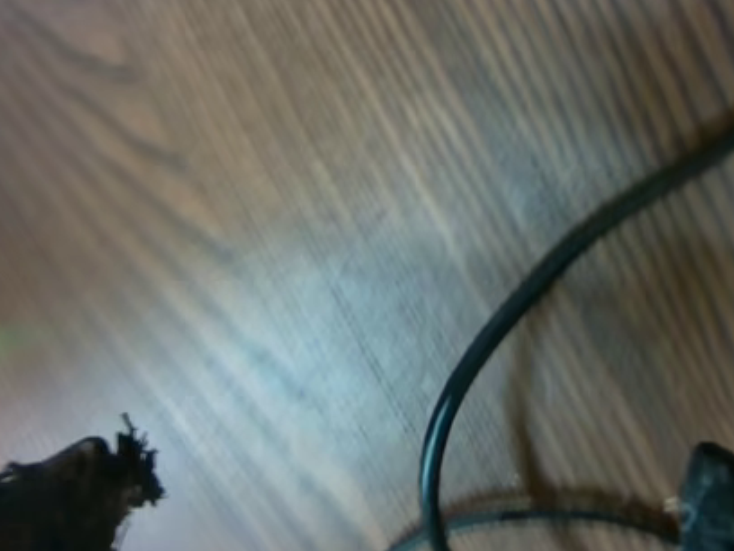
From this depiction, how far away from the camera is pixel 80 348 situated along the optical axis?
217 millimetres

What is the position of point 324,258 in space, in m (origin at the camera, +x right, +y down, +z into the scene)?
(-0.011, -0.005, 0.163)

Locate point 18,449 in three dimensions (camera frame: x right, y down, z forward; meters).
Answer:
(-0.140, 0.070, 0.247)

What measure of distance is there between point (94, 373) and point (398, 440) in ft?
0.387

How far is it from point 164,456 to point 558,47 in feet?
0.592

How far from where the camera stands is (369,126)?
0.488 feet

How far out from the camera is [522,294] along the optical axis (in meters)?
0.140

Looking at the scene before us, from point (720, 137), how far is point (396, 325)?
0.291 feet

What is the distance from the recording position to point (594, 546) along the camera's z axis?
14.7cm

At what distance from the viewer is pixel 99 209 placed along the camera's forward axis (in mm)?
198

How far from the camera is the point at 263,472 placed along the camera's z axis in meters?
0.191

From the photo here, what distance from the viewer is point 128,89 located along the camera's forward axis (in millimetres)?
181

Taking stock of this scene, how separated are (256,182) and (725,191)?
119mm

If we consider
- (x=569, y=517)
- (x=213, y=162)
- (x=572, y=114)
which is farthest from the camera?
(x=213, y=162)

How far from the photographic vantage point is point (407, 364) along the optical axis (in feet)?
0.522

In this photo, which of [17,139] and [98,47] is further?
[17,139]

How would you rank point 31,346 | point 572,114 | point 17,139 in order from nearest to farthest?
point 572,114, point 17,139, point 31,346

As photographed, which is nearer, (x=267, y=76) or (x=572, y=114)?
(x=572, y=114)

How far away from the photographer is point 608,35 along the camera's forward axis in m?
0.120

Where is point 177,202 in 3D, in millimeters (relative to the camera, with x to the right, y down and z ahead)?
(-58, -22, 182)

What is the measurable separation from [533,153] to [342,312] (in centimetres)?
6.7

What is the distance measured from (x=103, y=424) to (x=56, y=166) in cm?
9.3

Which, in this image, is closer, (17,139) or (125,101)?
(125,101)
